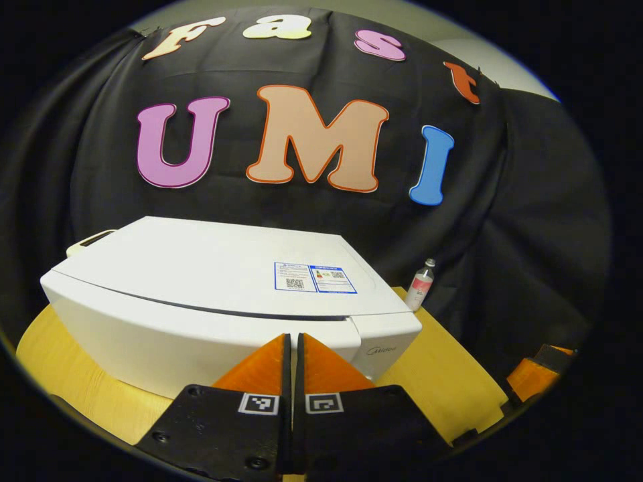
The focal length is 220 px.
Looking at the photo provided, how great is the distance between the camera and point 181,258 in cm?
19.9

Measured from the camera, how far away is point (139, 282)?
138 millimetres

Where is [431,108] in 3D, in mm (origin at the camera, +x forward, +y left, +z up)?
(482, -368, 471)

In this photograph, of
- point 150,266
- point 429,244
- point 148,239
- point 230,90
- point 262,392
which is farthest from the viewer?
point 429,244

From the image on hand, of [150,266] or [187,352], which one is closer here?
[187,352]

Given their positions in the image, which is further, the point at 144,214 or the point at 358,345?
the point at 144,214

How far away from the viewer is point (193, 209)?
0.49m

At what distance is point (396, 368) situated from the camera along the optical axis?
0.35 m

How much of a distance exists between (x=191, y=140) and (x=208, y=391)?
0.59 m

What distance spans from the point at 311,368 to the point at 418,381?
389mm

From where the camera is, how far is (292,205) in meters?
0.53

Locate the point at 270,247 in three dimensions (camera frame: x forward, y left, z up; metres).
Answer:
(0.281, 0.068, -0.010)

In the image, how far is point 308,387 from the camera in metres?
0.08

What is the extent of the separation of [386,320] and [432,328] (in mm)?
448

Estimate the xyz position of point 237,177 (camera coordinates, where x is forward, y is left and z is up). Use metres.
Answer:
(0.475, 0.202, 0.181)

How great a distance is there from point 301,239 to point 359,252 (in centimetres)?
32.1

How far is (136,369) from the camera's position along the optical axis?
11.6 centimetres

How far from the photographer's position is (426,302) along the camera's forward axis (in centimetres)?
75.0

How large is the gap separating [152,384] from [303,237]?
33.2 centimetres

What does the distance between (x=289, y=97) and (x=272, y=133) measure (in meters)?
0.12

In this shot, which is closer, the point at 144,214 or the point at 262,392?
the point at 262,392

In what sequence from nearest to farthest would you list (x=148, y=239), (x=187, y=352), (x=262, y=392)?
(x=262, y=392) < (x=187, y=352) < (x=148, y=239)

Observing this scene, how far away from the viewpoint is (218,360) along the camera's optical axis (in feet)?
0.40
